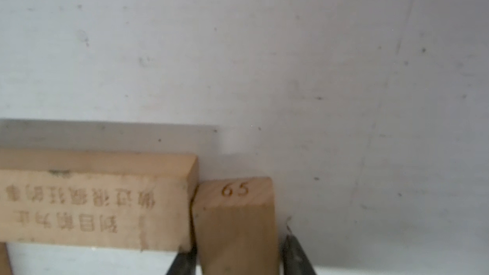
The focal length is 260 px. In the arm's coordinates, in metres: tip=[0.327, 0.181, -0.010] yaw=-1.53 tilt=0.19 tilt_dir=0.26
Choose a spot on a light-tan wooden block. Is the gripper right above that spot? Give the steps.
Light-tan wooden block: at (28, 195)
Going straight down, the gripper lands at: (236, 253)
Offset right in the image: about -0.061 m
Offset up in the image: about 0.029 m
Image right, in the arm's axes = (cos(yaw), sin(yaw)) = (cos(-1.53), sin(-1.53)) = (0.041, -0.999)
Image up, in the arm's axes = (-sin(yaw), cos(yaw)) = (0.999, 0.041)
Move = offset right * image right + offset up * image up = -0.061 * (0.041, -0.999) + 0.029 * (0.999, 0.041) = (0.026, 0.062) m
Target = tip + move = (0.327, 0.181) + (0.026, 0.062) = (0.353, 0.243) m
Length of the move = sqrt(0.026^2 + 0.062^2) = 0.067 m
Lined up (within 0.02 m)? 0.067 >= 0.02, so no
